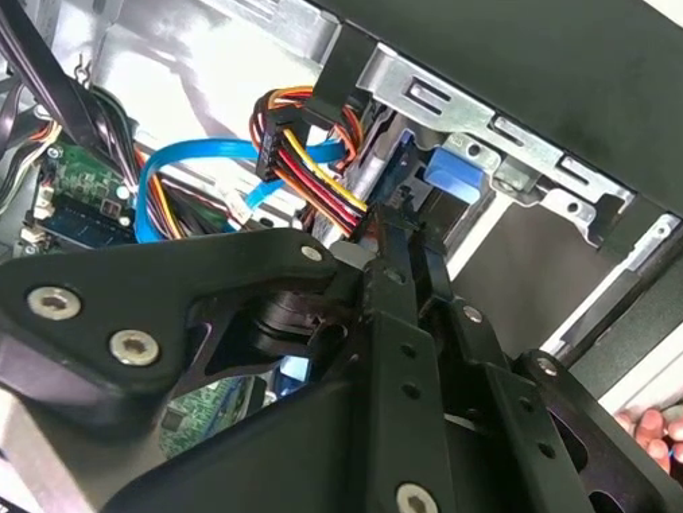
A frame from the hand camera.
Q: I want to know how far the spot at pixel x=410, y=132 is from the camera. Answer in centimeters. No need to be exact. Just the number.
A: 16
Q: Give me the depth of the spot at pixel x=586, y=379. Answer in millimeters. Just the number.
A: 171
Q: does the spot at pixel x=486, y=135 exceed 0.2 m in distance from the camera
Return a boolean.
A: False
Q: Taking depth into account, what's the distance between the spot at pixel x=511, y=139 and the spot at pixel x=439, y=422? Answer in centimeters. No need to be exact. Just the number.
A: 9
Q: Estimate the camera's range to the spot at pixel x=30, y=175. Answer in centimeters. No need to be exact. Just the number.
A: 33
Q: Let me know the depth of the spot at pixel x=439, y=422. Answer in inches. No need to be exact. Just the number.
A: 3
